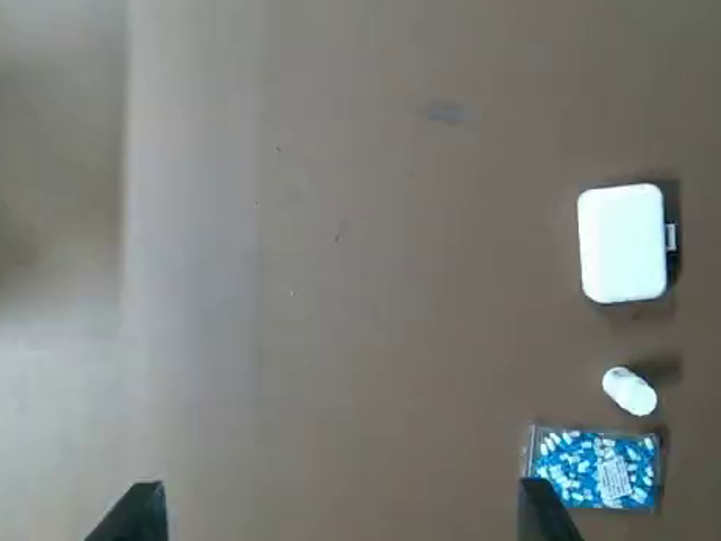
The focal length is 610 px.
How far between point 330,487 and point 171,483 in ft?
0.540

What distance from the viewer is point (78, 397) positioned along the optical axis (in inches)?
24.41

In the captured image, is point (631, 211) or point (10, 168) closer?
point (631, 211)

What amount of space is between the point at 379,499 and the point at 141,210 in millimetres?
377

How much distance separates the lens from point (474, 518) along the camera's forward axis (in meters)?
0.623

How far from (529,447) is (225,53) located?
48.9 cm

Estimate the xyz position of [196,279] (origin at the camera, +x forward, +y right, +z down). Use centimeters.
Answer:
(60.1, -16.1, 0.8)

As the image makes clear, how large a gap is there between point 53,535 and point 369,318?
405 mm

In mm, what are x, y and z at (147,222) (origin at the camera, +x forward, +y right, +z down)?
(596, -207, -46)

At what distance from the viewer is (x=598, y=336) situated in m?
0.597

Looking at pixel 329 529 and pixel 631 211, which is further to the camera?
pixel 329 529

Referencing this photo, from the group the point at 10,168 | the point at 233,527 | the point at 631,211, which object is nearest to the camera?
the point at 631,211

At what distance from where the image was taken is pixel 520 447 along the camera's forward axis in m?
0.613

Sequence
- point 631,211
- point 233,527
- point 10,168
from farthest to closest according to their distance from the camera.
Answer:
point 233,527
point 10,168
point 631,211

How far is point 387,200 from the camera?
0.586m

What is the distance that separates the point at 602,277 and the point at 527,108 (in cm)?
17.5

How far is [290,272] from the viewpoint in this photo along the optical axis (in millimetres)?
598

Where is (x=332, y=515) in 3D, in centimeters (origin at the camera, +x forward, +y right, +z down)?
(62.7, -2.9, 25.4)

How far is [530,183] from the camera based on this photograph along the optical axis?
580 millimetres

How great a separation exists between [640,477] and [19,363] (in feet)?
2.103

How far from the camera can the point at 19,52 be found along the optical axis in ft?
1.900

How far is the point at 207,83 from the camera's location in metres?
0.577

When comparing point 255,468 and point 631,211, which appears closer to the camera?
point 631,211
